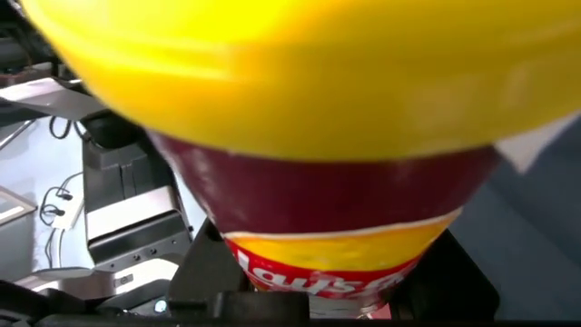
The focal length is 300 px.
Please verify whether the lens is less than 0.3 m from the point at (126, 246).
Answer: no
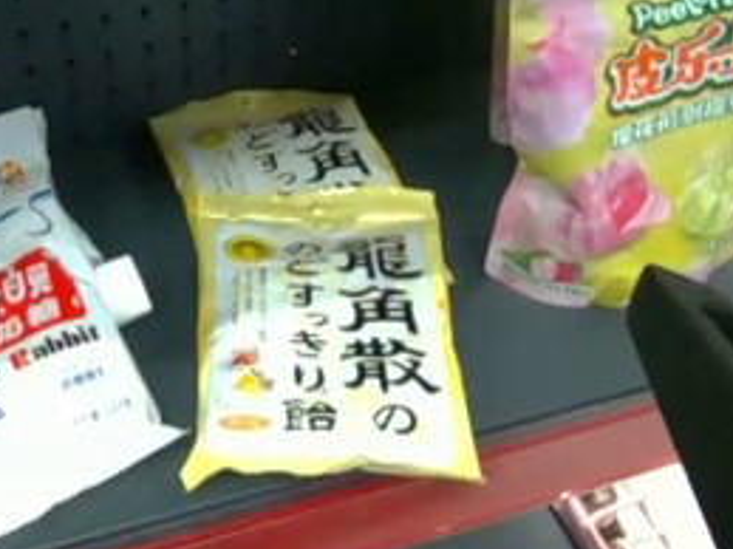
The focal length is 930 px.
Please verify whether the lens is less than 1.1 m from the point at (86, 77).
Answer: yes
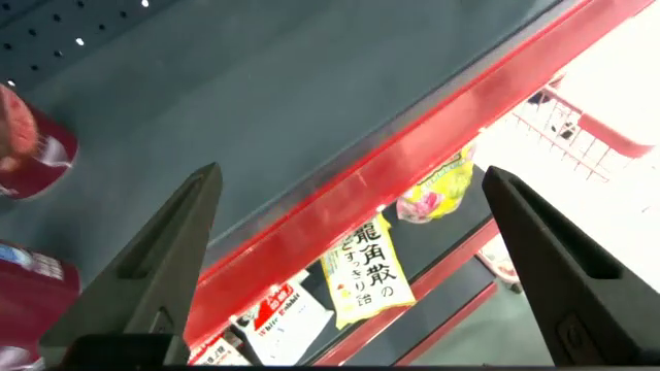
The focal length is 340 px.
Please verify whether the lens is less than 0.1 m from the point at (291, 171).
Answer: no
